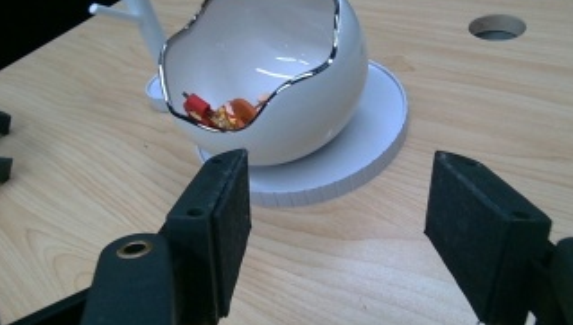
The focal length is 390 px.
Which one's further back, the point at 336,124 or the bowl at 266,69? the bowl at 266,69
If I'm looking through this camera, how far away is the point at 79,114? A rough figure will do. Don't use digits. four hundred ten millimetres
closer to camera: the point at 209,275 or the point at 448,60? the point at 209,275
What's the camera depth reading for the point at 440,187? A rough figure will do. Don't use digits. ninety-eight millimetres
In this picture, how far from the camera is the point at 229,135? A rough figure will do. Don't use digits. two hundred twenty-one millimetres
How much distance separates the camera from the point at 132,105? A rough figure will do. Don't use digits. four hundred one millimetres
